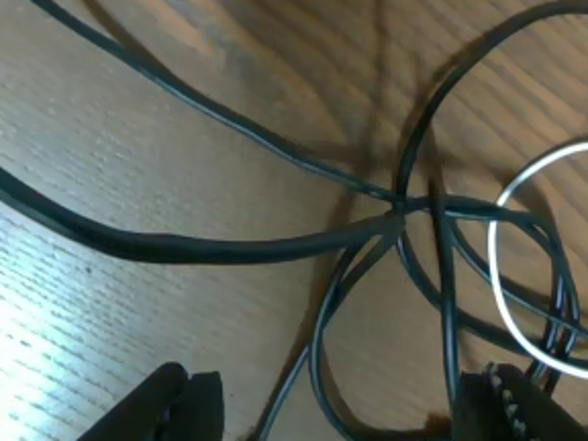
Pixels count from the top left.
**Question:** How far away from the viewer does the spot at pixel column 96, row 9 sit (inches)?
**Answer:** 9.5

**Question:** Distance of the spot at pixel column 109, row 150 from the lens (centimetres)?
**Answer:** 25.2

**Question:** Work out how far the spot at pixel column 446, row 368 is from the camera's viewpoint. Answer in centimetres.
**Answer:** 30.0

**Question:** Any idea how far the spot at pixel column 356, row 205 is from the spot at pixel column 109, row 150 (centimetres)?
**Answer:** 10.0

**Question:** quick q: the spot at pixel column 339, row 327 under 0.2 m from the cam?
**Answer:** no

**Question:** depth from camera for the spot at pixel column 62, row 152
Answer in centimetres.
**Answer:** 24.9

